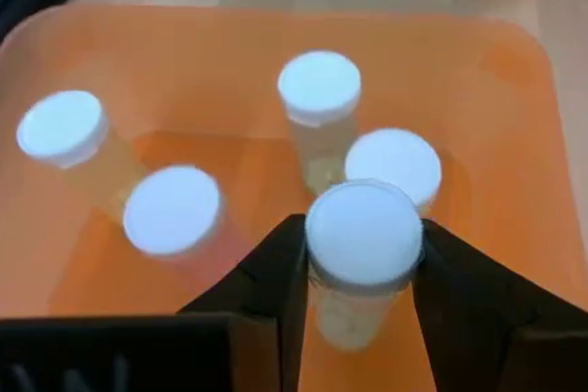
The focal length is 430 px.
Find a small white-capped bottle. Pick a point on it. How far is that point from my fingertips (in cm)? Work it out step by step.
Where the fingertips would meet: pixel (367, 240), depth ≈ 11.0 cm
Small white-capped bottle: pixel (319, 86), depth ≈ 13.6 cm
Ahead = object depth - fingertip depth = 13.6 - 11.0 = 2.6 cm
Right of the fingertips ≈ -1.3 cm
Down from the fingertips ≈ -4.4 cm
Distance = √(ahead² + right² + down²) = √(2.6² + (-1.3)² + (-4.4)²) = 5.3 cm
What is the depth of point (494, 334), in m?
0.061
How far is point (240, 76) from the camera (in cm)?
17.3
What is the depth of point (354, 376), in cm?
14.6
